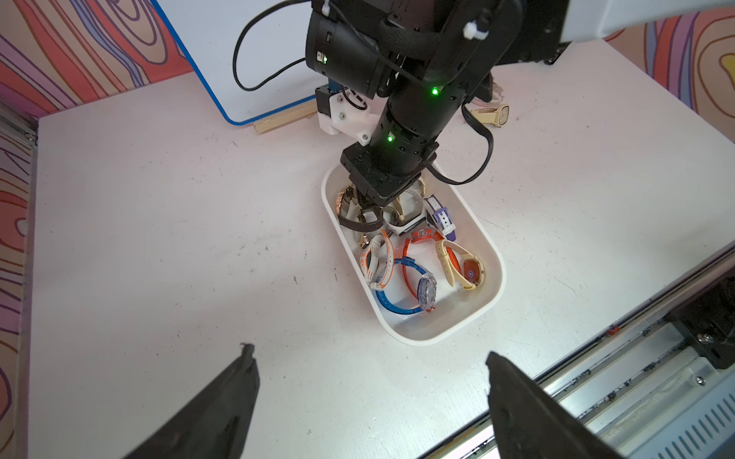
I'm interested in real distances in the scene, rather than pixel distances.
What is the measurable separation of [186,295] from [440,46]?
0.395 m

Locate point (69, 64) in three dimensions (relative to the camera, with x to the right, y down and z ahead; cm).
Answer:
(-51.4, -26.0, 43.9)

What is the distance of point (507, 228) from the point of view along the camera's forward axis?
38.8 centimetres

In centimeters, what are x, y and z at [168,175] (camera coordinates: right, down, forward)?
(-32.8, -7.7, 42.0)

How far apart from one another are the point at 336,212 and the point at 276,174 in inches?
5.39

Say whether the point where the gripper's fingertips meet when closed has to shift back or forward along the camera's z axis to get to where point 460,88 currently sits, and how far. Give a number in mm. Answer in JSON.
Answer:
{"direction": "forward", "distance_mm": 92}

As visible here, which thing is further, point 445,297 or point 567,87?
point 567,87

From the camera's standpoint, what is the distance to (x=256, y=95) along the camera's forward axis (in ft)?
1.278

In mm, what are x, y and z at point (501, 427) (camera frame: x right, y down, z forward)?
(44, 62, 85)

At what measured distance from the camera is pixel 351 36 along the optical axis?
0.608 ft

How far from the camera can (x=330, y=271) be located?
14.17 inches

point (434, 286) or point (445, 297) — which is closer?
point (434, 286)

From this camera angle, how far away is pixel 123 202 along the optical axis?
401 mm

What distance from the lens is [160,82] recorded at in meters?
0.500

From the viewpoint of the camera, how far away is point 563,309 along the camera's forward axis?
344 mm

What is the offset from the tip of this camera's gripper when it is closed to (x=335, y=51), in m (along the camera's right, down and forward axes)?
(-0.025, -0.173, 0.096)

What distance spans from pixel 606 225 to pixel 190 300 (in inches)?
23.99

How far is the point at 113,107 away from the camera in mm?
475

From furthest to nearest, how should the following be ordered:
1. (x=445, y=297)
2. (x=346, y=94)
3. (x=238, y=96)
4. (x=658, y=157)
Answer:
(x=658, y=157) → (x=238, y=96) → (x=445, y=297) → (x=346, y=94)

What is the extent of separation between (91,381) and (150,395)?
7.7 cm

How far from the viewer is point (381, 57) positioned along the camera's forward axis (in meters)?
0.182

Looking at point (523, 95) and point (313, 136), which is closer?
point (313, 136)

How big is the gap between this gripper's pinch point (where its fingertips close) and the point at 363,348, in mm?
247

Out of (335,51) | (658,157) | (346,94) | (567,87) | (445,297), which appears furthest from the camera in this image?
(567,87)

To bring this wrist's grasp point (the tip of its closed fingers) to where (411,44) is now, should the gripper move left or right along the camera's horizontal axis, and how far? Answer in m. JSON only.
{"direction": "right", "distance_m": 0.029}

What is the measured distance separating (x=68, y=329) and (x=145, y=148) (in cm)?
27.3

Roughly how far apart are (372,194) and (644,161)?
498mm
